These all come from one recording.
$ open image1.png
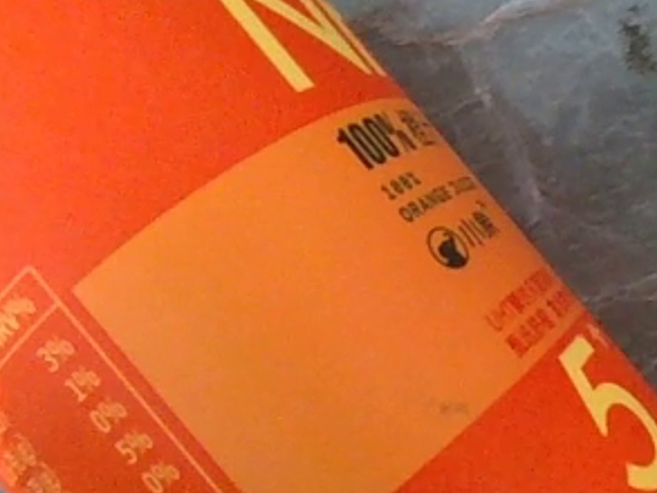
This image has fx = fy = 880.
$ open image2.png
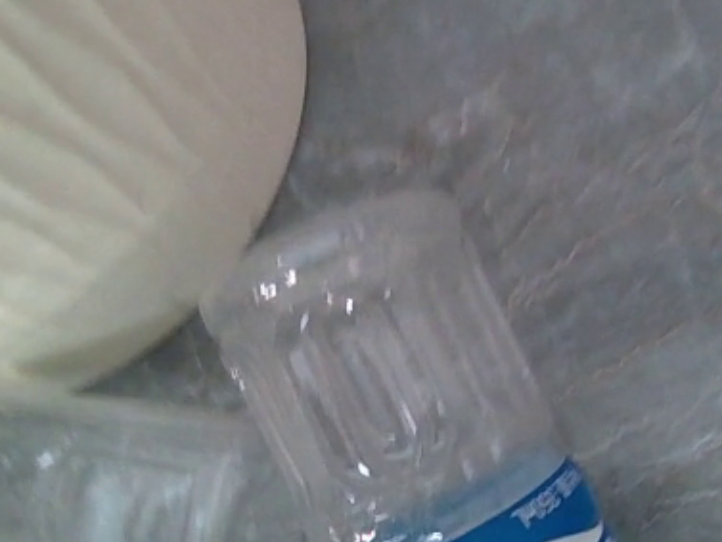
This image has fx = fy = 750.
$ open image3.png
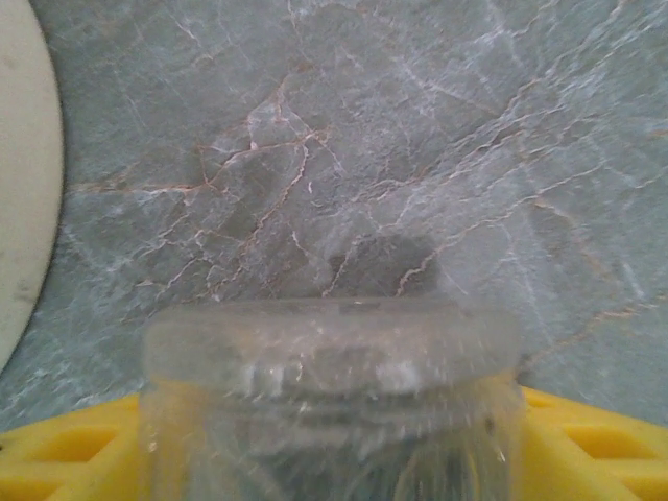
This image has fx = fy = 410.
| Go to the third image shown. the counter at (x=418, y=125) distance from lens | 4 inches |
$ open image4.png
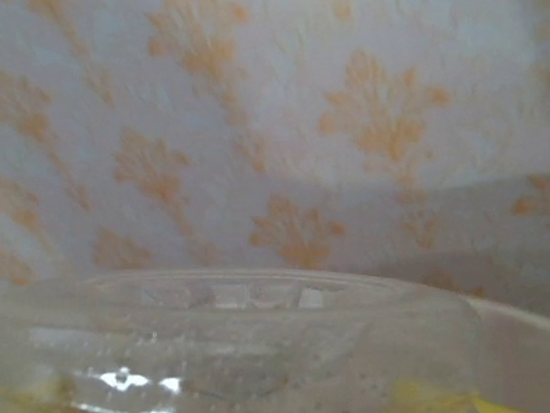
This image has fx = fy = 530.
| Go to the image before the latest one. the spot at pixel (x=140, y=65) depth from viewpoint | 5 inches |
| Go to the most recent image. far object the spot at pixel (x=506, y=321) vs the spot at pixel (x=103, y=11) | The spot at pixel (x=103, y=11) |
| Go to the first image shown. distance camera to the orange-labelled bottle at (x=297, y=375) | 3 inches |
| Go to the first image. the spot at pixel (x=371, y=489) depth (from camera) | 3 inches |
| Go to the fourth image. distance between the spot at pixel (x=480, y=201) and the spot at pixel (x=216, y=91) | 5 inches |
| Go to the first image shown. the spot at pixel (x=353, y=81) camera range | 3 inches |
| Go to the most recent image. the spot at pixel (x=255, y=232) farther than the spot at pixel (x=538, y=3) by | 5 inches |
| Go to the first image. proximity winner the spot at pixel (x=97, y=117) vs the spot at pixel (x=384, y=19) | The spot at pixel (x=97, y=117) |
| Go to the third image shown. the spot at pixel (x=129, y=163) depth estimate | 5 inches |
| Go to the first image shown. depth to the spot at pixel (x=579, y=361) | 3 inches |
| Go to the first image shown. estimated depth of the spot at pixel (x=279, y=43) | 3 inches |
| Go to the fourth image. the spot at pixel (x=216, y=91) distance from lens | 10 inches |
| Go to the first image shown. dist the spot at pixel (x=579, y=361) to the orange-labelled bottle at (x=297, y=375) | 1 inch |
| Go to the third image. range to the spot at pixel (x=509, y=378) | 4 inches |
